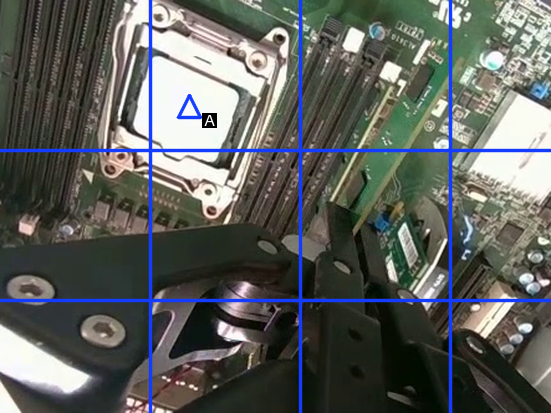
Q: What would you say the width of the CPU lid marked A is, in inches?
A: Approximately 1.7in.
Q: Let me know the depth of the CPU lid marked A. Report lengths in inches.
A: Approximately 9.1in.
